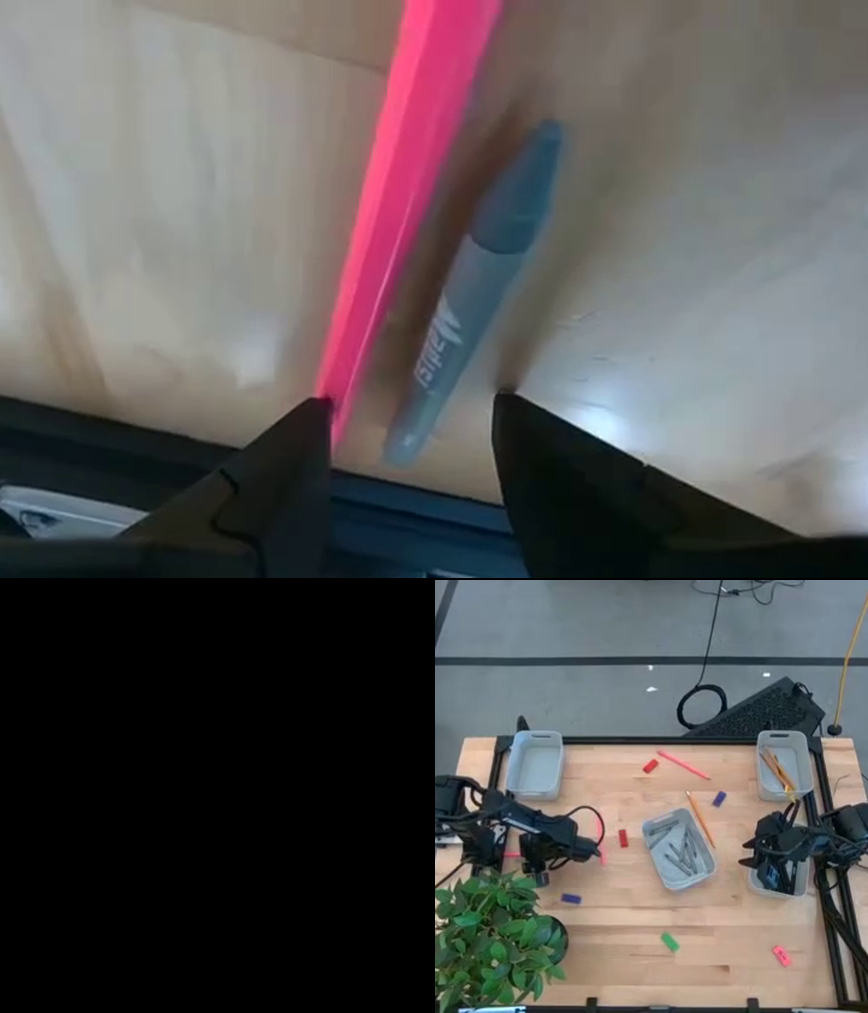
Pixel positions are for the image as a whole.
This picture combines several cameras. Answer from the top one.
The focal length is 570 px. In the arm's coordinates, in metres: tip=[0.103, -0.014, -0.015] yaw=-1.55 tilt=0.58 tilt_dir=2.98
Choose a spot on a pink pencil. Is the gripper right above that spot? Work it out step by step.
Pink pencil: pixel (404, 196)
Where the gripper would land: (416, 422)
Gap right in the image ≈ -0.005 m
Gap up in the image ≈ 0.053 m
Image right, in the arm's axes = (cos(yaw), sin(yaw)) = (cos(-1.55), sin(-1.55)) = (0.021, -1.000)
Image up, in the arm's axes = (-sin(yaw), cos(yaw)) = (1.000, 0.021)
Move = gap right × image right + gap up × image up = -0.005 × (0.021, -1.000) + 0.053 × (1.000, 0.021) = (0.053, 0.006) m
Target = tip + move = (0.103, -0.014) + (0.053, 0.006) = (0.156, -0.008) m
Distance to move = √(0.053² + 0.006²) = 0.053 m
Lined up (within 0.02 m)? 0.053 ≥ 0.02, so no
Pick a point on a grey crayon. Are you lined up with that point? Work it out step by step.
Grey crayon: pixel (474, 292)
Where the gripper would land: (416, 422)
Gap right in the image ≈ 0.005 m
Gap up in the image ≈ 0.040 m
Image right, in the arm's axes = (cos(yaw), sin(yaw)) = (cos(-1.55), sin(-1.55)) = (0.021, -1.000)
Image up, in the arm's axes = (-sin(yaw), cos(yaw)) = (1.000, 0.021)
Move = gap right × image right + gap up × image up = 0.005 × (0.021, -1.000) + 0.040 × (1.000, 0.021) = (0.040, -0.004) m
Target = tip + move = (0.103, -0.014) + (0.040, -0.004) = (0.143, -0.018) m
Distance to move = √(0.040² + (-0.004)²) = 0.040 m
Lined up (within 0.02 m)? 0.040 ≥ 0.02, so no
